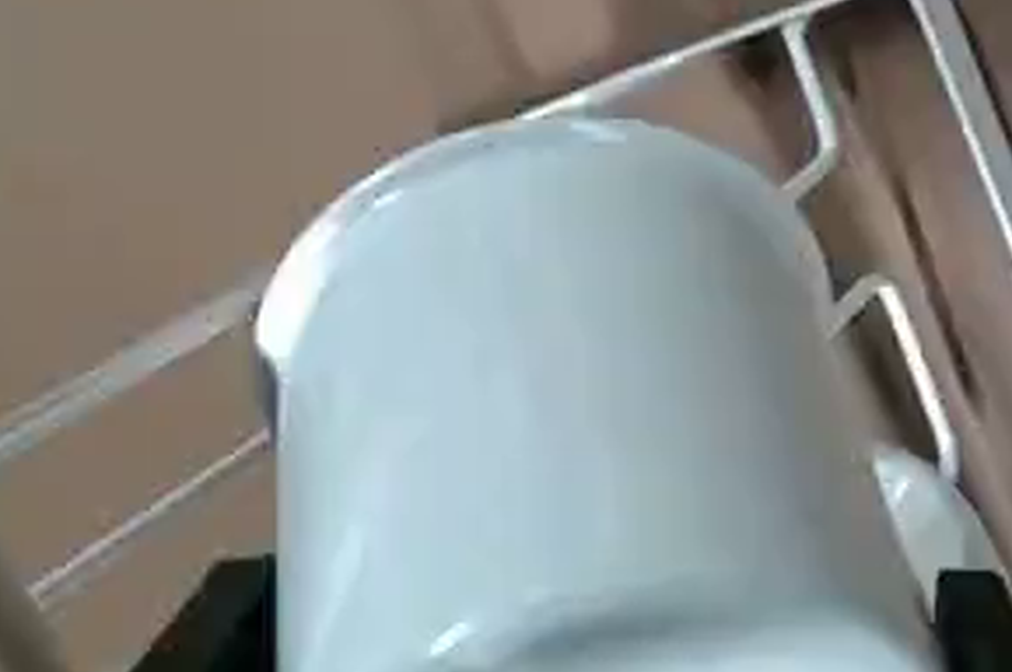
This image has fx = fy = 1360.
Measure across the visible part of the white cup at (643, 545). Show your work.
True size ≈ 6.0 cm
Edges: (278, 558), (894, 537)
Apparent size = √((894 - 278)² + (558 - 537)²) = 616 px
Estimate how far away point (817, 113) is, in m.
0.265
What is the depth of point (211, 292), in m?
0.370
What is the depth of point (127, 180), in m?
0.373
